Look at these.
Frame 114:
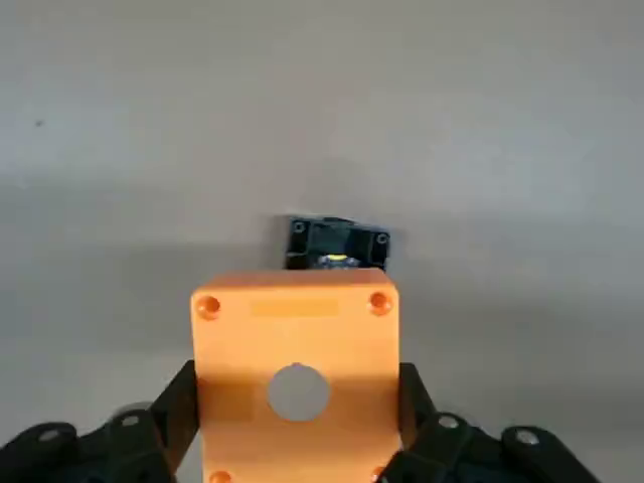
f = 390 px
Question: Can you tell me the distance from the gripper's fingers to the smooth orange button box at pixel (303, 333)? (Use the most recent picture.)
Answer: 1.3 inches.

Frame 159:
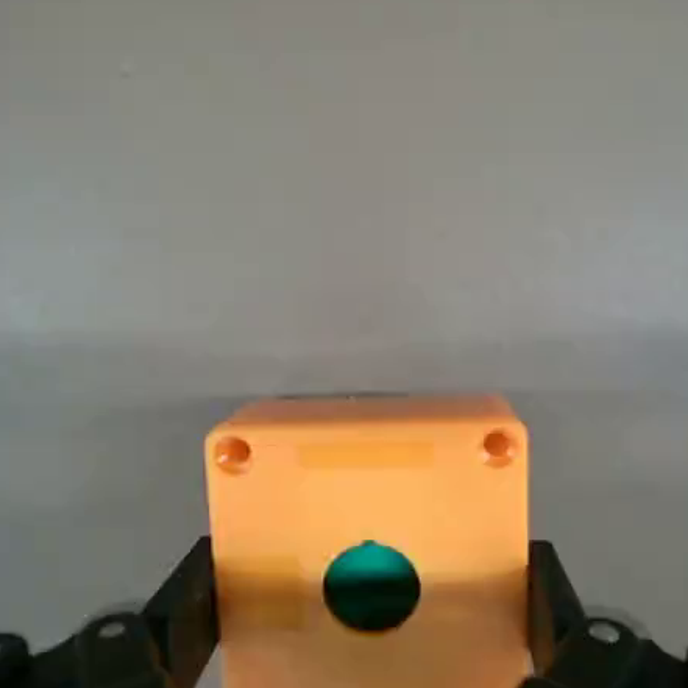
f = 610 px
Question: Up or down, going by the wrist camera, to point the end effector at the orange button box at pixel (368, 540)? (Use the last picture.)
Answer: Up.

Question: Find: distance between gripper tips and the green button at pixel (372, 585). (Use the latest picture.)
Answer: 0.8 inches.

